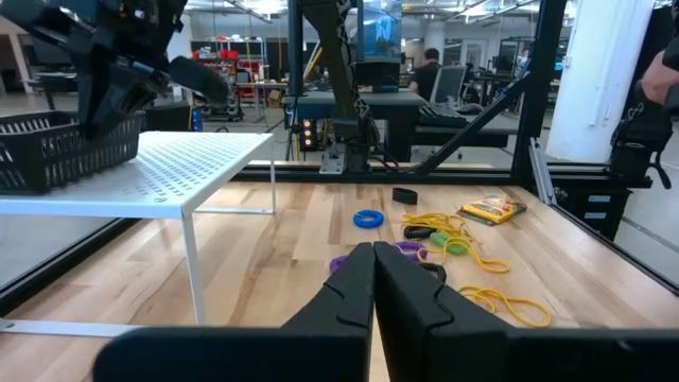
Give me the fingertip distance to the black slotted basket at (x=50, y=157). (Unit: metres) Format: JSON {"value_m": 0.307}
